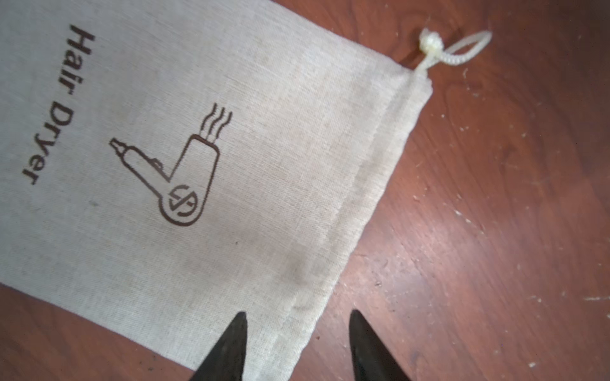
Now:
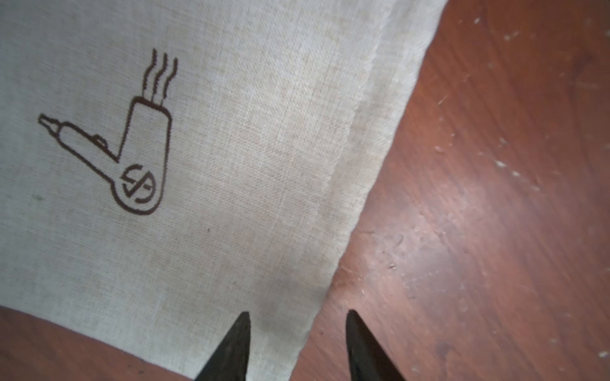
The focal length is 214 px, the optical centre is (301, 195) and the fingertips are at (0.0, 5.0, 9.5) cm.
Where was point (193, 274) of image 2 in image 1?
[219, 279]
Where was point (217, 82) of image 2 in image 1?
[259, 132]
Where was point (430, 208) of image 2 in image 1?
[409, 240]
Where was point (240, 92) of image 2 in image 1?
[276, 141]
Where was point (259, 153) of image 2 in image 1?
[285, 187]
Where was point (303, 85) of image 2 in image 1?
[323, 142]
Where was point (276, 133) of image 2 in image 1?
[300, 174]
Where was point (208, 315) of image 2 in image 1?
[228, 315]
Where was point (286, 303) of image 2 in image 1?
[295, 308]
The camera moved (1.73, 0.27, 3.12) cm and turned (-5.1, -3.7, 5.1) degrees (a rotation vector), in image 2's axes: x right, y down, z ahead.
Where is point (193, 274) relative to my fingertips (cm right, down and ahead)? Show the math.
In image 1: (219, 279)
Lens distortion: small
Without the rotation = (219, 279) rotated by (5.1, 3.7, -5.1) degrees = (243, 262)
Parallax in x = 243 - 193 = 50 px
Pixels from centre = 243 - 301 = -58 px
Depth = (focal length * move right - pixels from centre * move ahead) / parallax = (214 * 1.73 - (-58) * 3.12) / 50 = (370.22 - (-180.96)) / 50 = 551.18 / 50 = 11.0 cm
Right of the camera: about -5.5 cm
Down from the camera: about 3.8 cm
From the fingertips = (right, down, depth) - fingertips = (-5.5, 3.8, 11.0) - (0.0, 5.0, 9.5) = (-5.5, -1.2, 1.5) cm
If I closed now, would that point be between the fingertips? no
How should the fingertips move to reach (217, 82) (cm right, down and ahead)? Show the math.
In image 1: (259, 132)
Lens distortion: small
Without the rotation = (259, 132) rotated by (5.1, 3.7, -5.1) degrees = (266, 115)
Parallax in x = 266 - 217 = 49 px
Pixels from centre = 266 - 301 = -35 px
Depth = (focal length * move right - pixels from centre * move ahead) / parallax = (214 * 1.73 - (-35) * 3.12) / 49 = (370.22 - (-109.2)) / 49 = 479.42 / 49 = 9.8 cm
Right of the camera: about -3.8 cm
Down from the camera: about -4.9 cm
From the fingertips = (right, down, depth) - fingertips = (-3.8, -4.9, 9.8) - (0.0, 5.0, 9.5) = (-3.8, -9.9, 0.3) cm
If I closed now, would that point be between the fingertips? no
